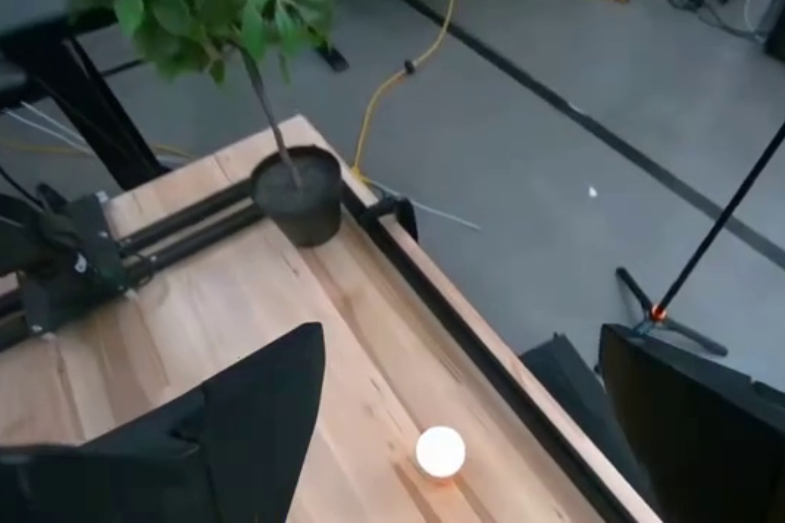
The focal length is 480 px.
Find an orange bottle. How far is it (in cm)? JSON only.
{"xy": [441, 450], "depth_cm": 44.0}
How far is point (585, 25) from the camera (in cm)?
255.9
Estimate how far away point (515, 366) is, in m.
0.55
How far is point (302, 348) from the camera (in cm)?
9.0
